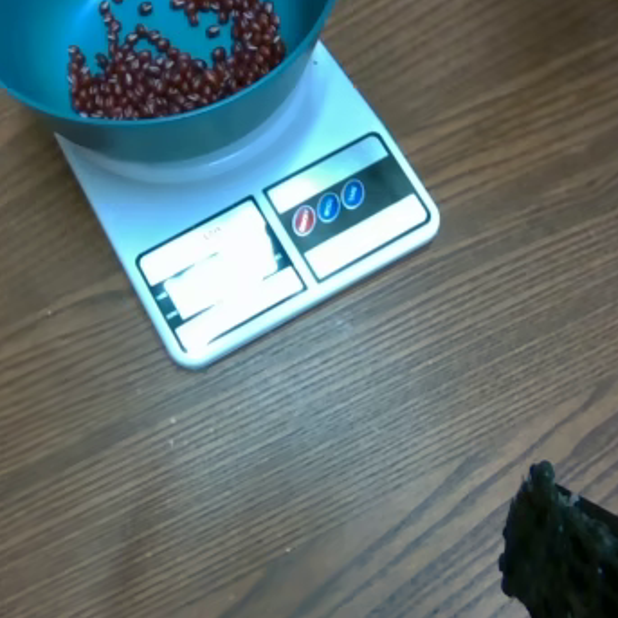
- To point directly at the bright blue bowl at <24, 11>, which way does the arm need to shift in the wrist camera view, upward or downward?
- Up.
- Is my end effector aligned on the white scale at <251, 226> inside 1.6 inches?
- Yes.
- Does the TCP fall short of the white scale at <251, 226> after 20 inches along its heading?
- No.
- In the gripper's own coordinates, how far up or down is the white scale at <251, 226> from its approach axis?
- Down: 1.0 inches.
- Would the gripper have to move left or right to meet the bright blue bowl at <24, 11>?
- Left.
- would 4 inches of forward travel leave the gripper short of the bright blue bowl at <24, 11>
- Yes.
